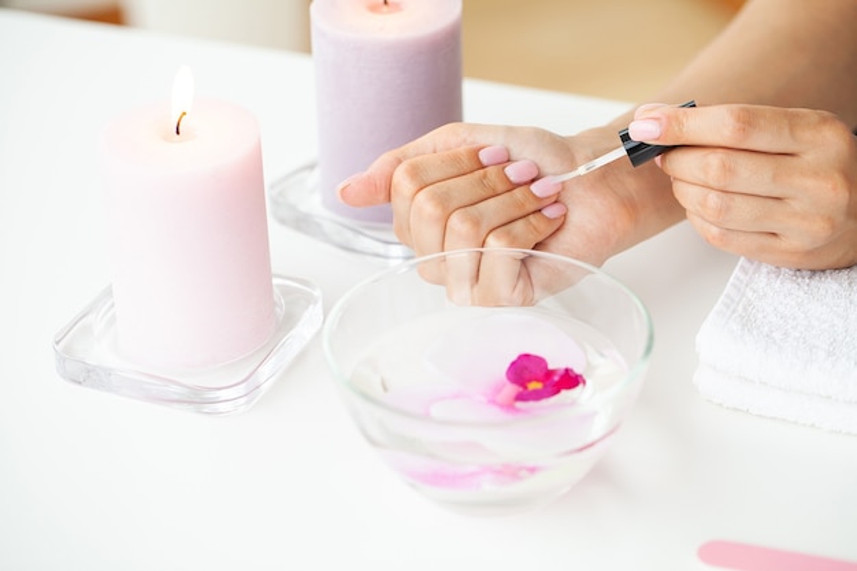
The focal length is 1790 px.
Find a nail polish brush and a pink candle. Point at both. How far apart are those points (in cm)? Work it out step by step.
Nail polish brush: pixel (619, 152), depth ≈ 79.9 cm
Pink candle: pixel (189, 233), depth ≈ 74.1 cm
Offset across the image ≈ 18.8 cm
Depth offset = 79.9 - 74.1 = 5.8 cm
Total distance = sqrt(offset across the image^2 + depth offset^2) = sqrt(18.8^2 + 5.8^2) = 19.7 cm
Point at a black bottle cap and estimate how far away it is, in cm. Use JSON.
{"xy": [644, 148], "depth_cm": 77.6}
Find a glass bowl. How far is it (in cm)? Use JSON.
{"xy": [489, 371], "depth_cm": 72.4}
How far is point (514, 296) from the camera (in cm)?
75.2
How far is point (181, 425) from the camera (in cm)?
75.6
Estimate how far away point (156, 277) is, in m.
0.750
